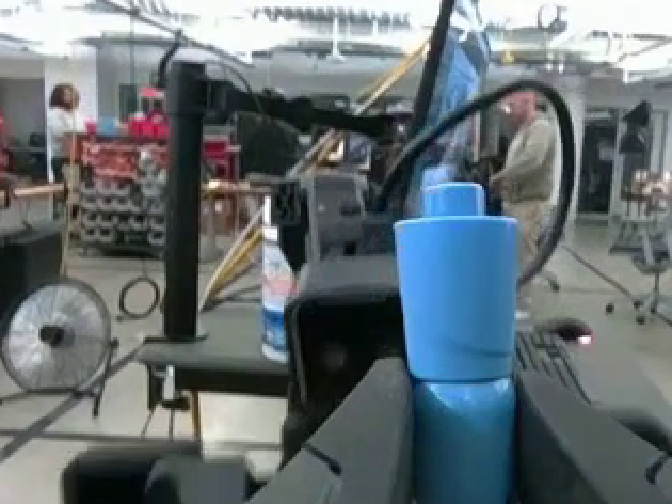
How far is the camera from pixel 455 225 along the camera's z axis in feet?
0.31

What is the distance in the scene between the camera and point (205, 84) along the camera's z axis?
3.169 feet

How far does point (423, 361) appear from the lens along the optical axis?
0.10m

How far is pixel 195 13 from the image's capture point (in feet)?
16.96

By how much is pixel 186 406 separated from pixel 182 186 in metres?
0.32

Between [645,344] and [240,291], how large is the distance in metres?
3.52

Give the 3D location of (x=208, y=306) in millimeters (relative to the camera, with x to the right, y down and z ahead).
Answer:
(-201, 88, 1130)

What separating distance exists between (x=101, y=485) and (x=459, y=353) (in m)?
0.16

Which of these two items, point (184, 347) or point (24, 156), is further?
point (24, 156)

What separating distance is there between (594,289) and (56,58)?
4414 millimetres

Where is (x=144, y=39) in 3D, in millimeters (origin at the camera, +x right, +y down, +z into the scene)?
(-1442, -1610, 5489)

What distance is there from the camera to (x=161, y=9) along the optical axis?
5167 mm

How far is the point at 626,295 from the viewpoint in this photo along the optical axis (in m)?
4.82

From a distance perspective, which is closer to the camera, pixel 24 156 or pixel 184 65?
pixel 184 65

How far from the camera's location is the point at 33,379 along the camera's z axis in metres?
3.27

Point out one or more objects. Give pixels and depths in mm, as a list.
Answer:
- blue marker (459,447): 92 mm

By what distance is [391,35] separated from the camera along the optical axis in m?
5.18

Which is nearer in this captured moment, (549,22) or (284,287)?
(284,287)
